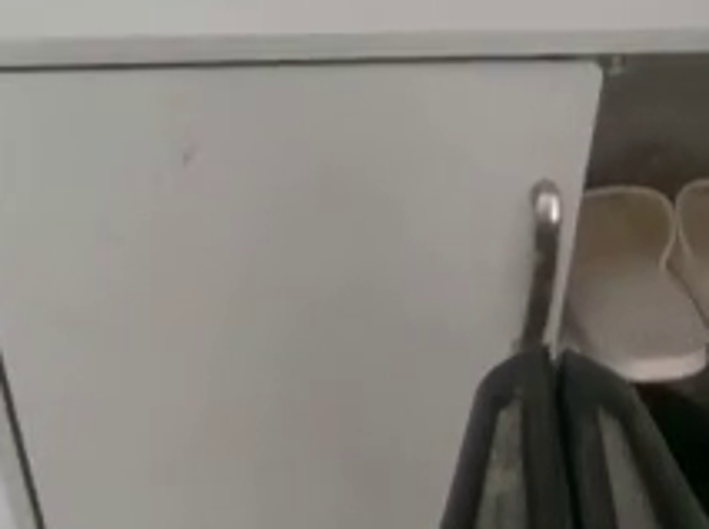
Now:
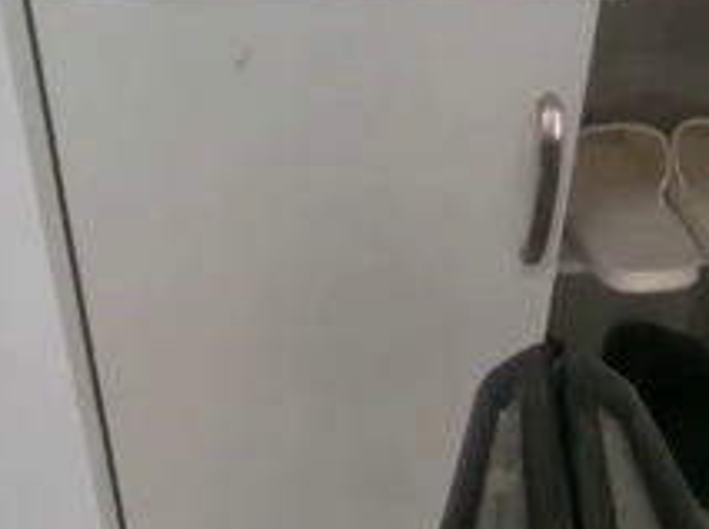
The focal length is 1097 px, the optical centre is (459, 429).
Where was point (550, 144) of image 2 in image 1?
[547, 230]
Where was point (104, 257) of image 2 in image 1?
[35, 369]
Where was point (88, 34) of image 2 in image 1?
[5, 124]
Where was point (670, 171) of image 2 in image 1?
[674, 239]
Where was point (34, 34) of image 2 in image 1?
out of view
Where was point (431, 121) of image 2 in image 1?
[409, 211]
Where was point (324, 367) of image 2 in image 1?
[292, 475]
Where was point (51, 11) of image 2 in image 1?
out of view
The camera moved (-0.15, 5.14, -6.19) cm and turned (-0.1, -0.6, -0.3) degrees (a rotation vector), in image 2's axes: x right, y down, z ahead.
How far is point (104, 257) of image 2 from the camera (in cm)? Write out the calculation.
Match in image 1: (35, 369)
Lens distortion: small
With the camera's turn undone = (35, 369) rotated by (0.1, 0.6, 0.3) degrees = (48, 365)
Shift in y = 365 - 257 = 108 px
Pixels from centre = 365 - 429 = -64 px
Depth = (focal length * move down - pixels from centre * move ahead) / shift = (1097 * 5.14 - (-64) * (-6.19)) / 108 = (5638.58 - 396.16) / 108 = 5242.42 / 108 = 48.5 cm
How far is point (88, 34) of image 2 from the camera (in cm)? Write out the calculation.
Match in image 1: (5, 124)
Lens distortion: small
With the camera's turn undone = (5, 124) rotated by (0.1, 0.6, 0.3) degrees = (20, 121)
Shift in y = 121 - 34 = 87 px
Pixels from centre = 121 - 429 = -308 px
Depth = (focal length * move down - pixels from centre * move ahead) / shift = (1097 * 5.14 - (-308) * (-6.19)) / 87 = (5638.58 - 1906.52) / 87 = 3732.06 / 87 = 42.9 cm
